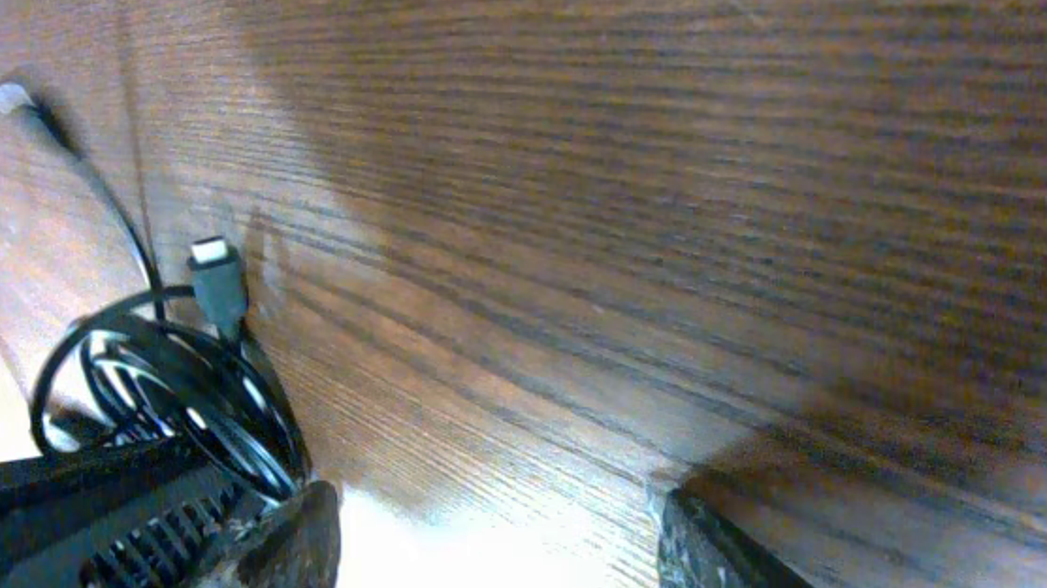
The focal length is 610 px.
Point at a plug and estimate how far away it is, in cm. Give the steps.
Position in the image: (217, 268)
Edges: (209, 237), (230, 341)
Size in pixels = √((230 − 209)² + (341 − 237)²) = 106 px
Actual size ≈ 3.1 cm
Distance = focal length × actual size / size in pixels = 610 × 3.1 / 106 = 17.8 cm
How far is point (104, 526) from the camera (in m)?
0.154
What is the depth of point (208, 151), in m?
0.154
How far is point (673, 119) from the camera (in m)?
0.072
